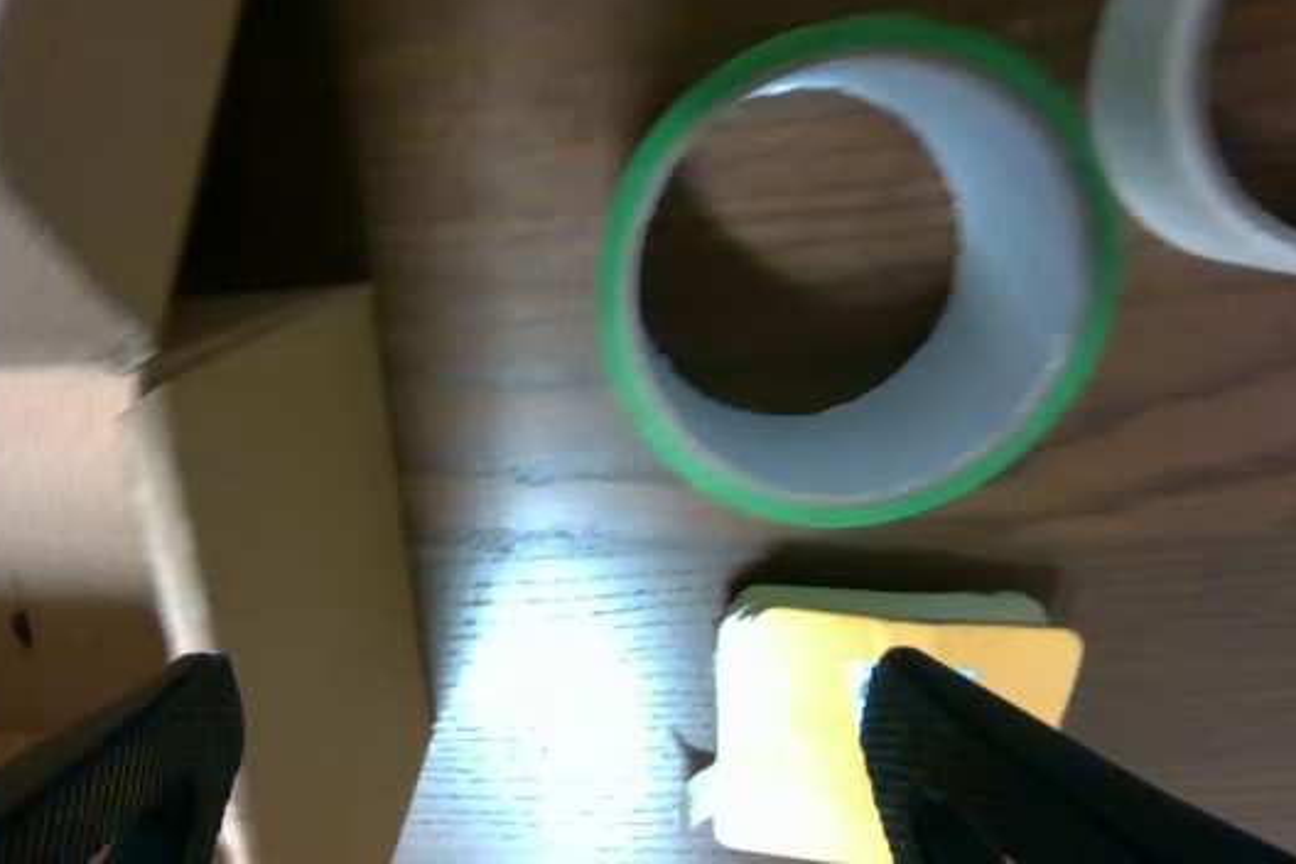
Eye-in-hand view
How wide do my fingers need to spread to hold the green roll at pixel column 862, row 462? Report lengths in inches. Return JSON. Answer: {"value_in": 3.4}
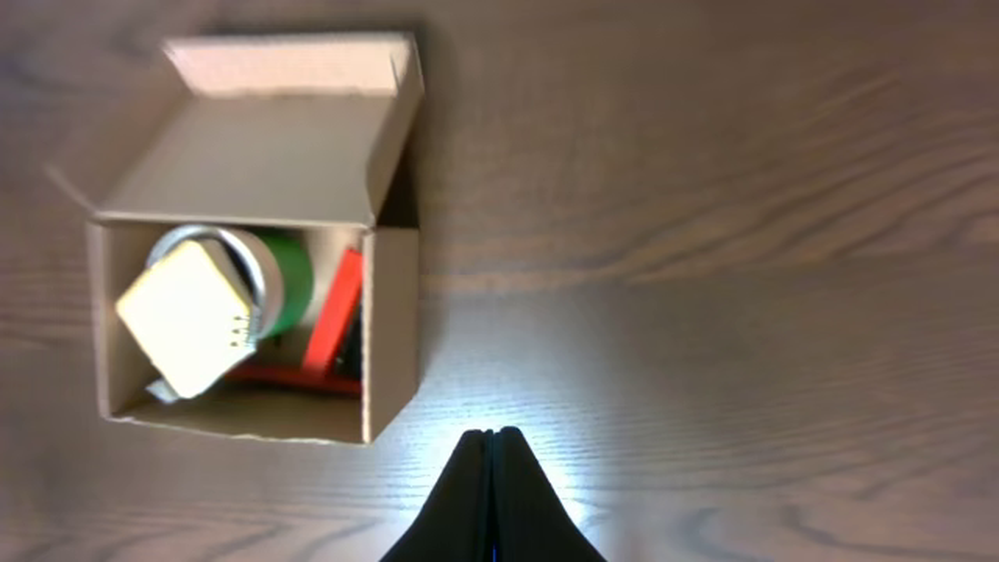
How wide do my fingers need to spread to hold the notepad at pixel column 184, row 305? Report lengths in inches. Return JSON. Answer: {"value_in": 3.0}
